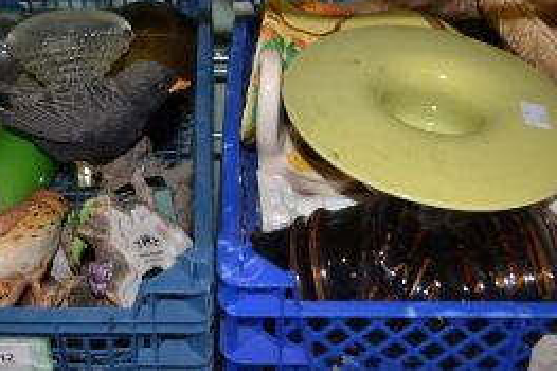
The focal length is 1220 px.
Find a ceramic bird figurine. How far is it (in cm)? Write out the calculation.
Pixel: (92, 113)
Endpoints: (7, 124), (170, 92)
Size in pixels = √((170 - 7)² + (124 - 92)²) = 166 px
Physical size ≈ 15.3 cm
Distance from the camera = focal length × physical size / size in pixels = 1220 × 15.3 / 166 = 112.4 cm
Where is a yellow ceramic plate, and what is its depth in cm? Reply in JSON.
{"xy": [435, 117], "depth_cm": 110.3}
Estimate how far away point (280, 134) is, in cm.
107.5
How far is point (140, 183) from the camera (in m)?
1.120
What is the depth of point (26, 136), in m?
1.146
